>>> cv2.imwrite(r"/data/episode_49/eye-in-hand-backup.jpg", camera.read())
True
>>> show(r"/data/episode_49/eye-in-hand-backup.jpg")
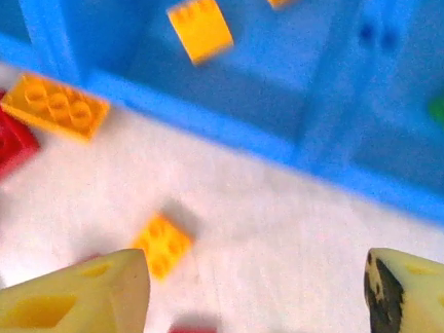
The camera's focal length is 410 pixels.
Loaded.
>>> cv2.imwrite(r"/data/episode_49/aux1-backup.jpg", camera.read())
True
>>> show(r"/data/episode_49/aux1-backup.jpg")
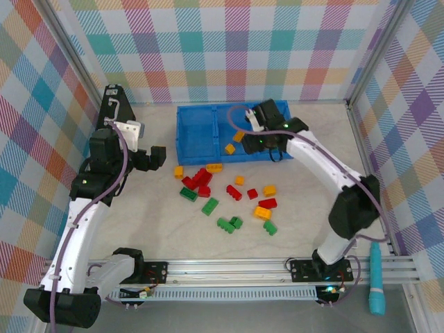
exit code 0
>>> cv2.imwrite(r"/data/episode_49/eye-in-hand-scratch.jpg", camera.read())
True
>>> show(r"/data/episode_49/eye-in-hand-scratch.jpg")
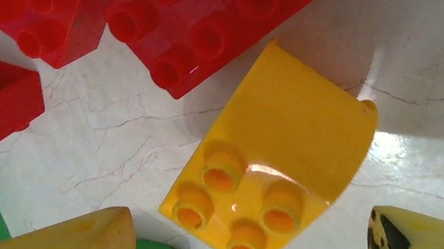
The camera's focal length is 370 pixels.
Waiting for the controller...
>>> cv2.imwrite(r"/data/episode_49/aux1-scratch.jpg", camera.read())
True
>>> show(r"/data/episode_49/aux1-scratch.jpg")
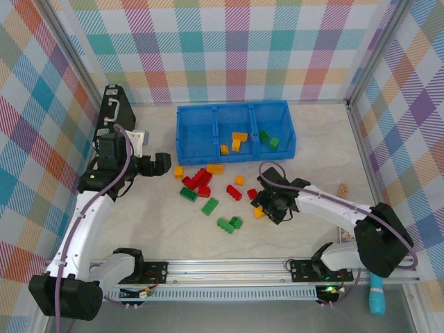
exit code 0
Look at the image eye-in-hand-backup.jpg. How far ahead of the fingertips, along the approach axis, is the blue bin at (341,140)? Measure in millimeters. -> 99 millimetres
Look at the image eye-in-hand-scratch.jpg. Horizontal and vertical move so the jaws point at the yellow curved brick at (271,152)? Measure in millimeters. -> right: 5 millimetres, up: 22 millimetres
